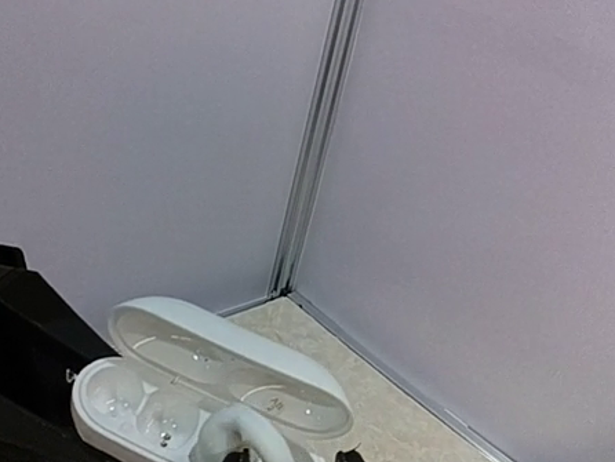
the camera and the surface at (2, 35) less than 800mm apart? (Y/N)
Y
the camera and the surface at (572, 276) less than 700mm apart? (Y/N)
Y
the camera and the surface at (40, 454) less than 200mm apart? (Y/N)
Y
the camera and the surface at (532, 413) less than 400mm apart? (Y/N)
N
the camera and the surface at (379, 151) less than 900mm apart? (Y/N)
Y
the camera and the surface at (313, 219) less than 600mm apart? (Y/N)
N
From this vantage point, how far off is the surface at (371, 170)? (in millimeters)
It's about 685mm away.
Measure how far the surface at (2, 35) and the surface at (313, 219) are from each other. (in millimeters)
Close to 552mm.
